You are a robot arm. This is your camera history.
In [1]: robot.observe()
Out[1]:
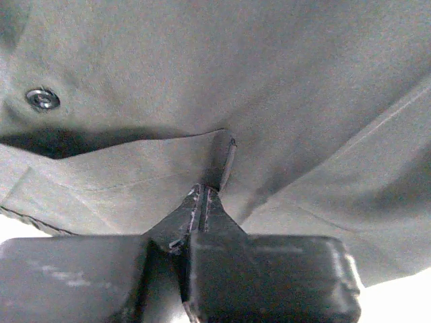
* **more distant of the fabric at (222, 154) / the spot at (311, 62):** The fabric at (222, 154).
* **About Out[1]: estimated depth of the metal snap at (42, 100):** 0.127 m.
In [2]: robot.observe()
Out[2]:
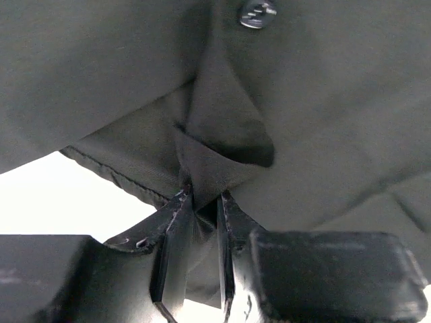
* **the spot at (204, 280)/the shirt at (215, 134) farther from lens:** The spot at (204, 280).
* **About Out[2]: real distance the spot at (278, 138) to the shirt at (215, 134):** 0.034 m.
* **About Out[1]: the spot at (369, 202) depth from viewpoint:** 0.146 m.
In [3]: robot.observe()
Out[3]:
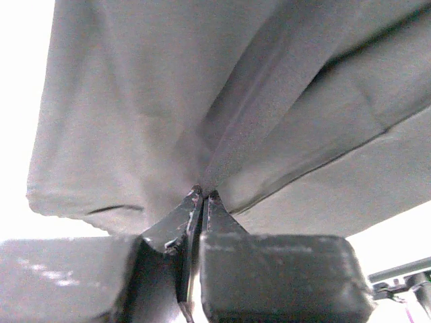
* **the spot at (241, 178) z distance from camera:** 0.178 m.
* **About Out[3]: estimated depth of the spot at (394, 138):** 0.146 m.
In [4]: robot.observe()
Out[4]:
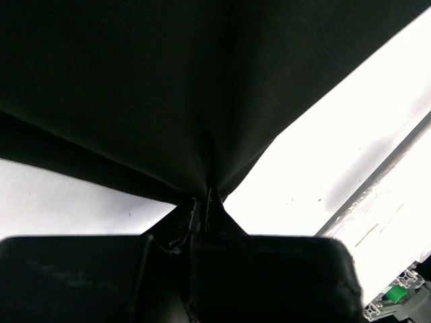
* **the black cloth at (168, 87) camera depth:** 0.117 m.
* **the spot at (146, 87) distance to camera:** 0.113 m.
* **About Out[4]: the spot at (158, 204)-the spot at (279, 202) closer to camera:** The spot at (158, 204).
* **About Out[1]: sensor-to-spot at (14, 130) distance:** 0.138 m.
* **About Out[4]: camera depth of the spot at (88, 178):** 0.121 m.
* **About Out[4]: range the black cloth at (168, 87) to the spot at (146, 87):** 0.010 m.
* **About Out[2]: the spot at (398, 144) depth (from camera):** 0.141 m.
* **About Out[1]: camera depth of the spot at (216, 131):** 0.130 m.
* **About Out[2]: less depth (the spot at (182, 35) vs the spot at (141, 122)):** The spot at (182, 35).
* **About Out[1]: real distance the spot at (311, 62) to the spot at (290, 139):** 0.037 m.
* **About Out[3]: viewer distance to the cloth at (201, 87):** 0.138 m.
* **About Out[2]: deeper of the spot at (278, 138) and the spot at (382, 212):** The spot at (382, 212).
